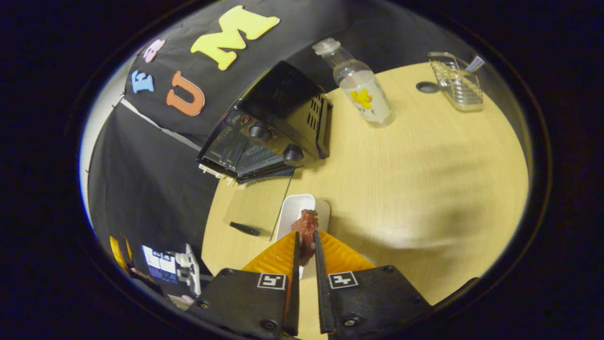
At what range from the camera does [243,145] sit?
1.666 ft

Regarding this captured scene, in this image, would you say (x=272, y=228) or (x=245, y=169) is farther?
(x=245, y=169)

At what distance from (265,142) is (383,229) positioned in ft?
0.728

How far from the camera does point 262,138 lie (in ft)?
0.696

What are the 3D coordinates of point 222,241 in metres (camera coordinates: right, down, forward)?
(-0.328, 0.314, 0.499)

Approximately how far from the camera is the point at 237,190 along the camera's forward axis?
0.564 metres

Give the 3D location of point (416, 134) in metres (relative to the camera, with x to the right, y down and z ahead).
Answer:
(0.186, -0.072, 0.188)

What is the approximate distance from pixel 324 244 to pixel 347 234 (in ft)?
0.340

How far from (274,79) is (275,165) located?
0.693 feet

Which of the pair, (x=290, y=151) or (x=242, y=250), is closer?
(x=290, y=151)

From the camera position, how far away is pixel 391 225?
0.532 ft

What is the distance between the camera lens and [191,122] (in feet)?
2.084

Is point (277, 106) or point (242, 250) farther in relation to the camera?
point (242, 250)

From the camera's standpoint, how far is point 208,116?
623 millimetres

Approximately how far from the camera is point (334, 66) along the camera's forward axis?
0.159 meters

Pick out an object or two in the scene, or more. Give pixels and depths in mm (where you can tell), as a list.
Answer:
- wire basket (455, 80)
- oven (273, 128): 209 mm
- clear bottle (360, 87)
- white dish (294, 210): 256 mm

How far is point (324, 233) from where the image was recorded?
0.134 meters

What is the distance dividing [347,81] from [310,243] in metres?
0.228
